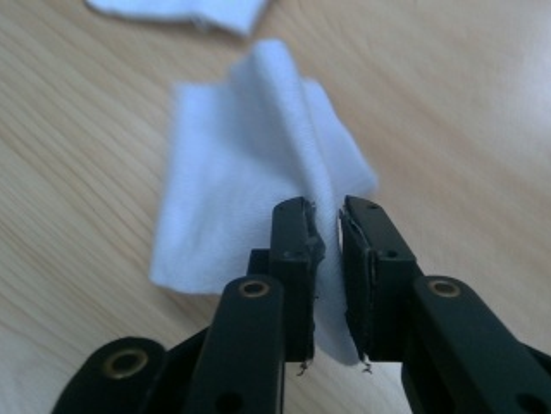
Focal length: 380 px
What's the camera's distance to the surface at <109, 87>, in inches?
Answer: ~8.2in
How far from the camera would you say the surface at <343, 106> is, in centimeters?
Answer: ~20.2cm
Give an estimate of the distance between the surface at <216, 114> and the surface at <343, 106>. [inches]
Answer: ~2.7in
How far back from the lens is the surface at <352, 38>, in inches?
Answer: ~8.7in
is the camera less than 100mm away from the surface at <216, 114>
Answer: no
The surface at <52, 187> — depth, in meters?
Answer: ~0.186m
